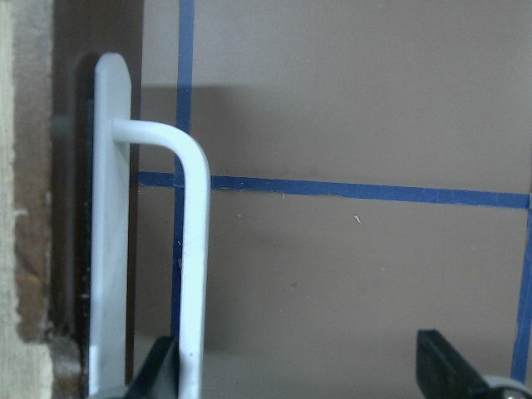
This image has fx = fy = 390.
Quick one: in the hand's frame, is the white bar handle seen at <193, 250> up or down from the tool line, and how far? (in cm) Up by 4.4 cm.
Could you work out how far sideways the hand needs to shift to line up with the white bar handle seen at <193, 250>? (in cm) Left by 3.7 cm.
